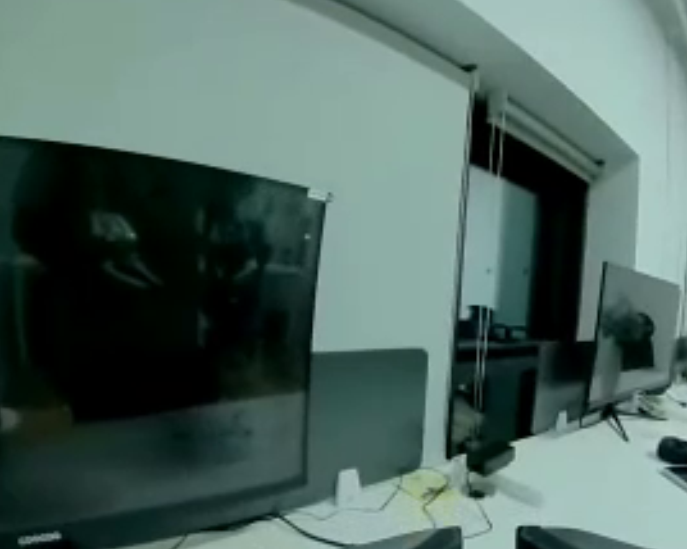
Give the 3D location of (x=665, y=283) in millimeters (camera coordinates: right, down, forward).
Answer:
(1043, -9, 992)

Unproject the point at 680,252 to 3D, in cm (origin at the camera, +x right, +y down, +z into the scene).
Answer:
(211.5, -23.5, 188.7)

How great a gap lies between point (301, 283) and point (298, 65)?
0.59 m

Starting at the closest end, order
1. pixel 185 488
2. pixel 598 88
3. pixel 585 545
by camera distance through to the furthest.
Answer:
pixel 585 545 < pixel 185 488 < pixel 598 88

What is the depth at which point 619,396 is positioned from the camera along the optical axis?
0.89 meters

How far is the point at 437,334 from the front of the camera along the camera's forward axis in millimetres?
1017

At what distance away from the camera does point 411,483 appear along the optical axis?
65.6 centimetres

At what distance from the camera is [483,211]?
4.391 feet

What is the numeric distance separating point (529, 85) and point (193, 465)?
1.32 meters

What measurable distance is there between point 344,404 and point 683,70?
10.375ft

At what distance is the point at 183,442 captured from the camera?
0.41 meters

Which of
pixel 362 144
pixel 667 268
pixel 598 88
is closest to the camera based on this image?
pixel 362 144

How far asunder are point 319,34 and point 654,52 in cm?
205.0

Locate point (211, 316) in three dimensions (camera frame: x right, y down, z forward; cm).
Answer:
(-14.0, 4.2, 42.8)

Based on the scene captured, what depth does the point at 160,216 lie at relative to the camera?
398 millimetres

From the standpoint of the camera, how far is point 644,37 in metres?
1.56

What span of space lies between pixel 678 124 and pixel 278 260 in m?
2.72

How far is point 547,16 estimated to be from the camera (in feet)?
3.49

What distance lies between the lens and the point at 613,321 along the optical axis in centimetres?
83.6

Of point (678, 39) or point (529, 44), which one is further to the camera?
point (678, 39)

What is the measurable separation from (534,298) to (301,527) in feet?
4.54

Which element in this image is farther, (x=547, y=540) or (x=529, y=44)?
(x=529, y=44)

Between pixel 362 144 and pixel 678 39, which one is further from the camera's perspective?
pixel 678 39
